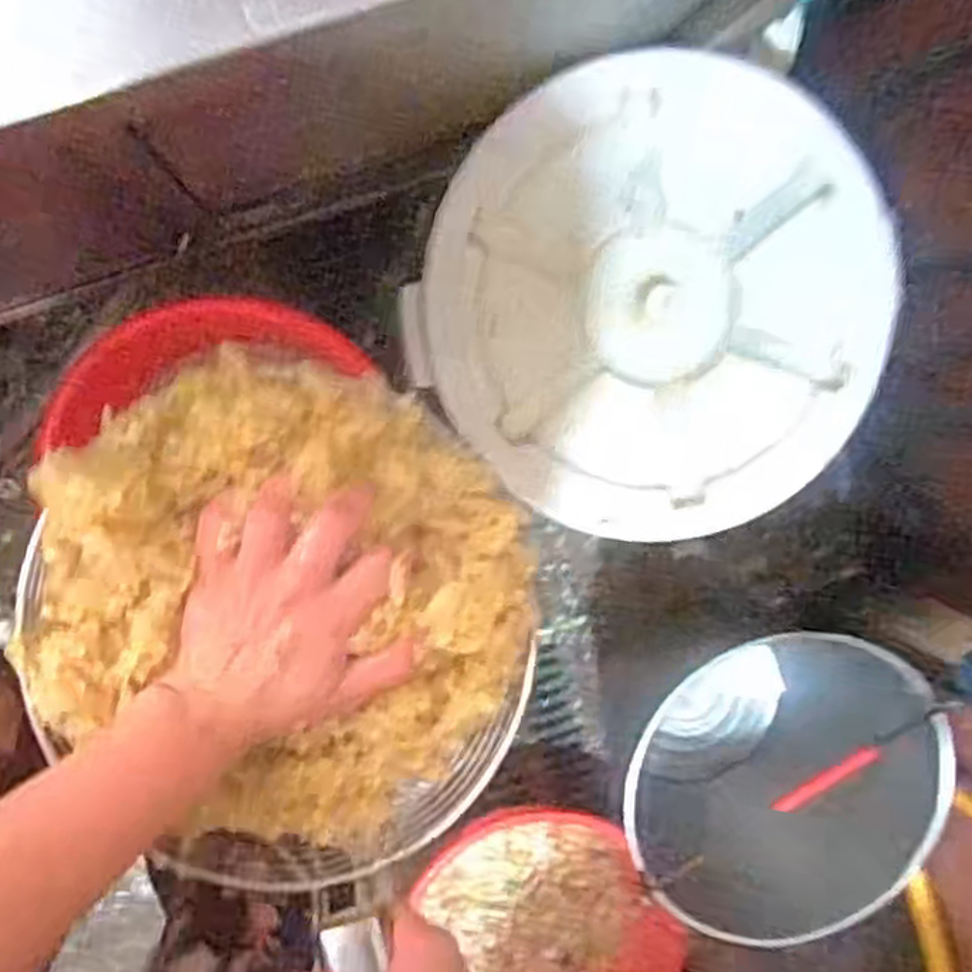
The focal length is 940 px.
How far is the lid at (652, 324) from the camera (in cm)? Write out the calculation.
Endpoints: (401, 297), (903, 294)
Real size ≈ 41.4 cm
Apparent size = √((903 - 401)² + (297 - 294)²) = 502 px
Distance from the camera = focal length · real size / apparent size = 940 · 41.4 / 502 = 77.5 cm
